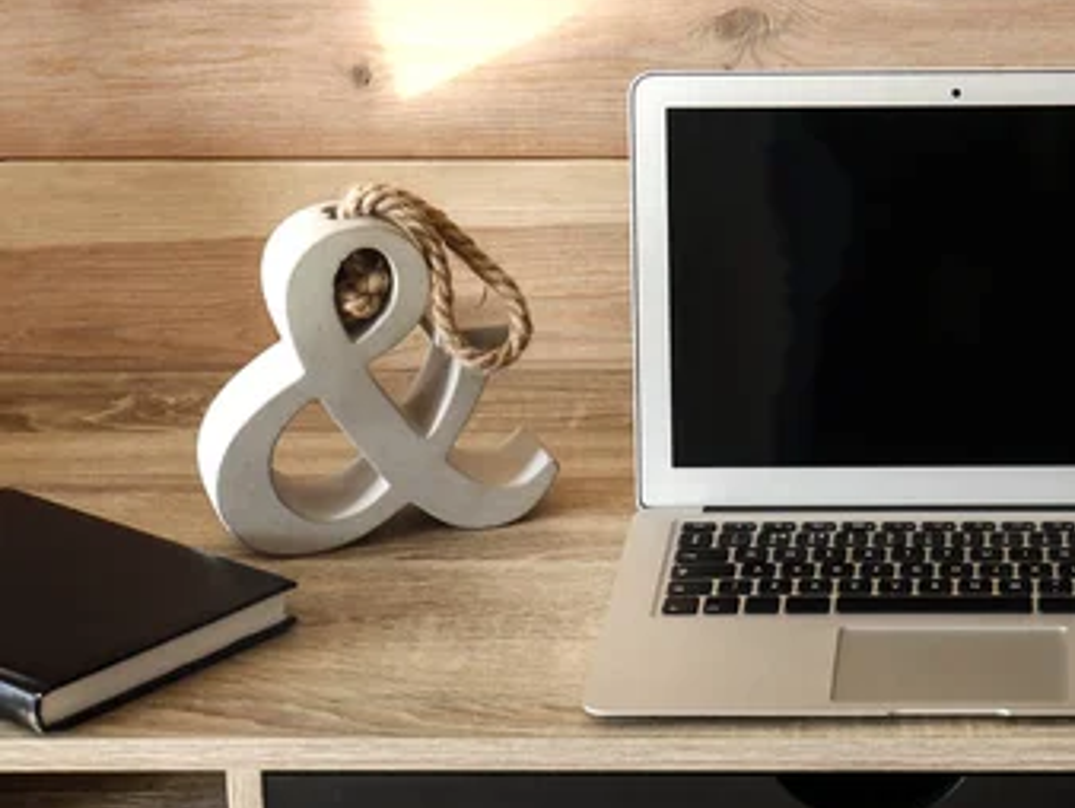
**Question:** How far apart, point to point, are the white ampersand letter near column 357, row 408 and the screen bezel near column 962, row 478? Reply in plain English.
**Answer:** 1.0 ft or so.

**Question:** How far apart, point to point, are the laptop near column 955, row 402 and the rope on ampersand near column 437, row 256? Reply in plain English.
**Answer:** 0.9 ft or so.

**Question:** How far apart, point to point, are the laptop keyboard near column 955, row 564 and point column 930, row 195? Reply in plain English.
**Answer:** 0.6 ft or so.

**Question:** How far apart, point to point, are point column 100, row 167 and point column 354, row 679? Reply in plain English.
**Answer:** 1.6 ft or so.

